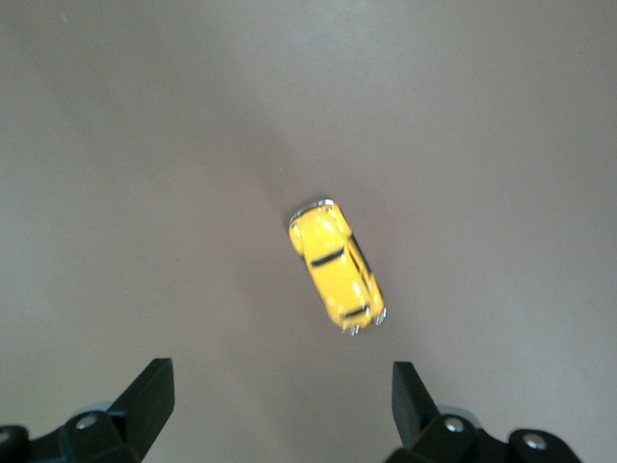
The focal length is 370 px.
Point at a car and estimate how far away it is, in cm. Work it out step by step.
Location: (337, 280)
Edge pixels: (307, 207), (366, 325)
Apparent size = sqrt((366 - 307)^2 + (325 - 207)^2) = 132 px
Actual size ≈ 10.6 cm
Depth = focal length * actual size / apparent size = 370 * 10.6 / 132 = 29.7 cm
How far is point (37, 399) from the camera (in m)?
0.38
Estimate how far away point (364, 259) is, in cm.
30.6
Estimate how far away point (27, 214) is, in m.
0.35
